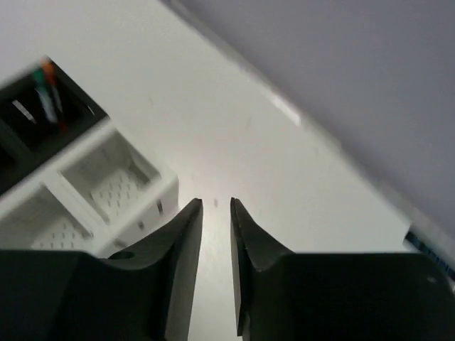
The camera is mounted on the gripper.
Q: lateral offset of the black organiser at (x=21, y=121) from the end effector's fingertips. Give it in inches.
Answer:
Probably 9.8in left.
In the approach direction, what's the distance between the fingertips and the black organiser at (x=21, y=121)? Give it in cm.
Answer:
Roughly 18.1cm ahead of the tips.
